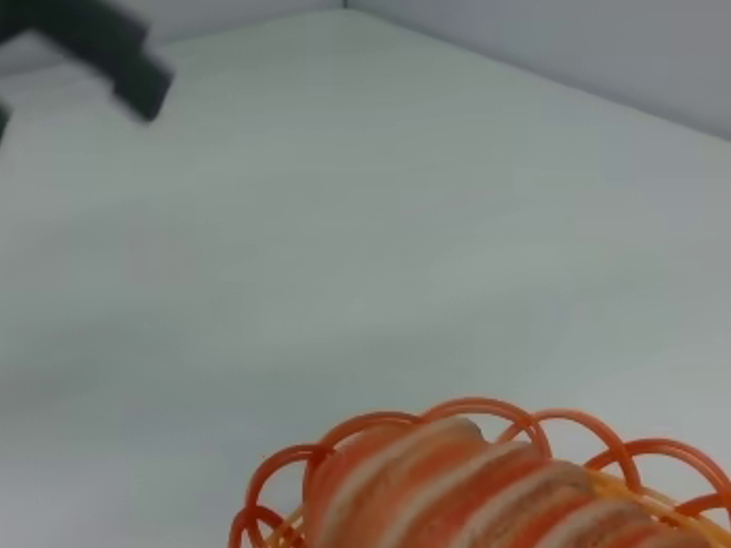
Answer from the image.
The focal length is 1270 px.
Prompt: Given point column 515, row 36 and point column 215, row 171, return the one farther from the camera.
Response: point column 515, row 36

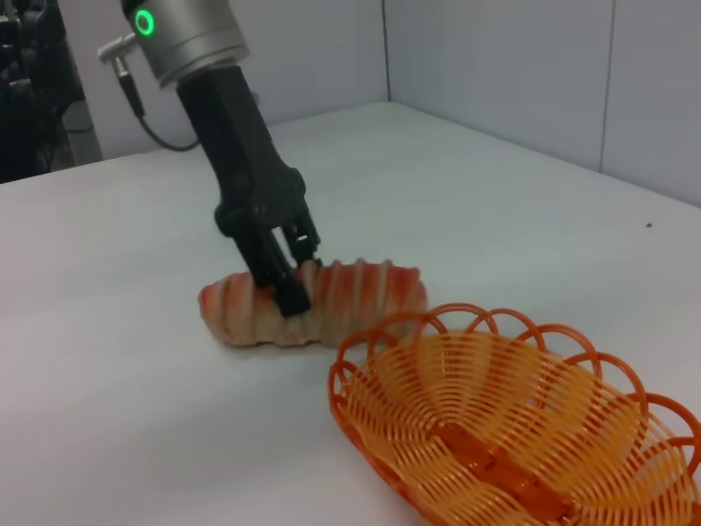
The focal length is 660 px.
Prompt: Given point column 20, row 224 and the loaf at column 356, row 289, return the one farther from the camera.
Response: point column 20, row 224

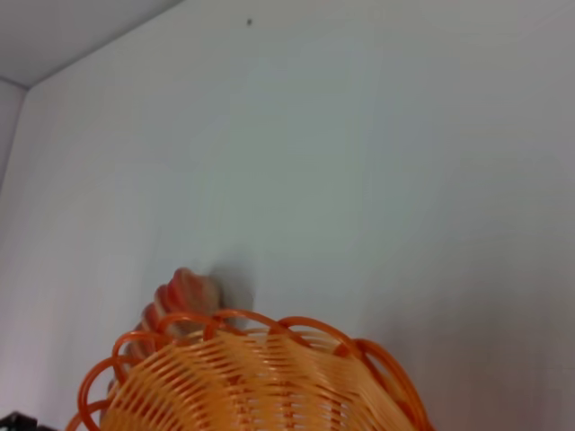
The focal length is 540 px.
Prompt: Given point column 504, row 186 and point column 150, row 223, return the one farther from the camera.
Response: point column 150, row 223

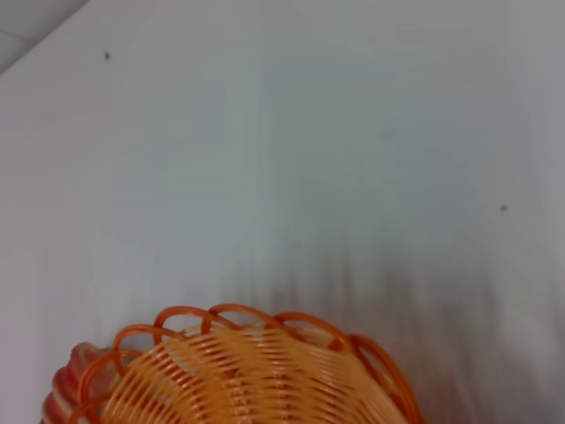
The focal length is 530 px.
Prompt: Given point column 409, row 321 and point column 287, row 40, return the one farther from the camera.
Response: point column 287, row 40

